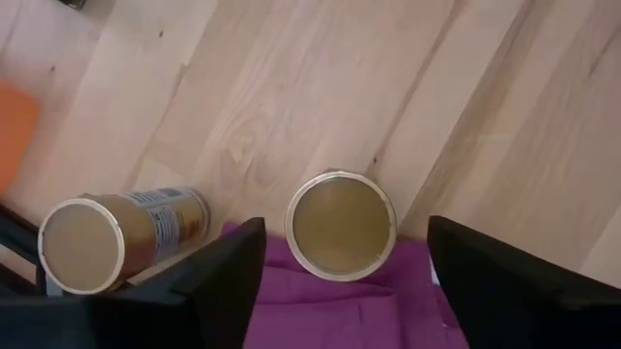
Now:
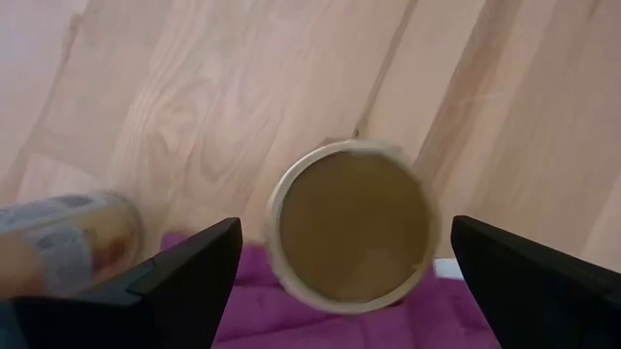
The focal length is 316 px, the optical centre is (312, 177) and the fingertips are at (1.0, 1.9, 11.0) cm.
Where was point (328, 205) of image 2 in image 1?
[325, 211]
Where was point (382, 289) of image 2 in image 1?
[356, 267]
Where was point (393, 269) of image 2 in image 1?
[363, 256]
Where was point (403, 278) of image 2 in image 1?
[370, 262]
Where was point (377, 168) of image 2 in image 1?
[358, 190]
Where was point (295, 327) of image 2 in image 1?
[310, 302]
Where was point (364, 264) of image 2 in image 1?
[346, 250]
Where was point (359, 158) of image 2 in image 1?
[347, 182]
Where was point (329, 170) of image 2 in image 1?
[327, 189]
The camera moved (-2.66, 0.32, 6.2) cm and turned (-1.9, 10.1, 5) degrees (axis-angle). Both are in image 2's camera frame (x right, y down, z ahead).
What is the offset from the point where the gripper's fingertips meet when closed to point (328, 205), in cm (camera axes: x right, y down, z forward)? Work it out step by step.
Match in image 1: (325, 211)
Lens distortion: small
With the camera's turn undone = (325, 211) rotated by (1.9, -10.1, -5) degrees = (272, 202)
Parallax in x = 272 - 328 = -56 px
Pixels from centre = 272 - 312 = -40 px
Depth = (focal length × move right - pixels from centre × move ahead) / parallax = (316 × (-2.66) - (-40) × 6.2) / (-56) = (-840.56 - (-248)) / (-56) = -592.56 / (-56) = 10.6 cm
Right of the camera = (x - centre x) × depth / focal length = (328 - 312) × 10.6 / 316 = 0.5 cm
Down from the camera = (y - centre y) × depth / focal length = (205 - 177) × 10.6 / 316 = 0.9 cm
Offset = (right, down, depth) - fingertips = (0.5, 0.9, 10.6) - (1.0, 1.9, 11.0) = (-0.5, -1.0, -0.4) cm
Between the fingers? maybe
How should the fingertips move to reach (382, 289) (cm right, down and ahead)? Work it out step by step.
Match in image 1: (356, 267)
Lens distortion: small
With the camera's turn undone = (356, 267) rotated by (1.9, -10.1, -5) degrees = (307, 253)
Parallax in x = 307 - 382 = -75 px
Pixels from centre = 307 - 312 = -5 px
Depth = (focal length × move right - pixels from centre × move ahead) / parallax = (316 × (-2.66) - (-5) × 6.2) / (-75) = (-840.56 - (-31)) / (-75) = -809.56 / (-75) = 10.8 cm
Right of the camera = (x - centre x) × depth / focal length = (382 - 312) × 10.8 / 316 = 2.4 cm
Down from the camera = (y - centre y) × depth / focal length = (289 - 177) × 10.8 / 316 = 3.8 cm
Offset = (right, down, depth) - fingertips = (2.4, 3.8, 10.8) - (1.0, 1.9, 11.0) = (1.4, 1.9, -0.2) cm
Between the fingers? maybe
